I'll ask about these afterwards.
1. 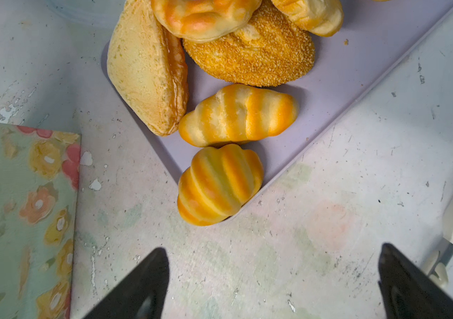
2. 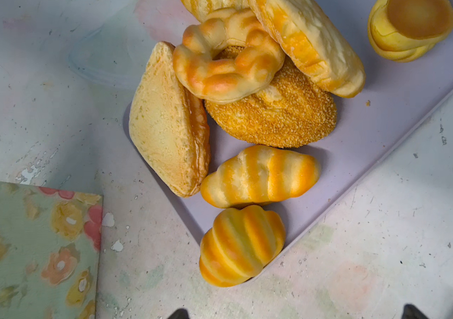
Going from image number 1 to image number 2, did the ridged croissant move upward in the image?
no
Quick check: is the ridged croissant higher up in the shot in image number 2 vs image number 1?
no
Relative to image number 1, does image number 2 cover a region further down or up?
up
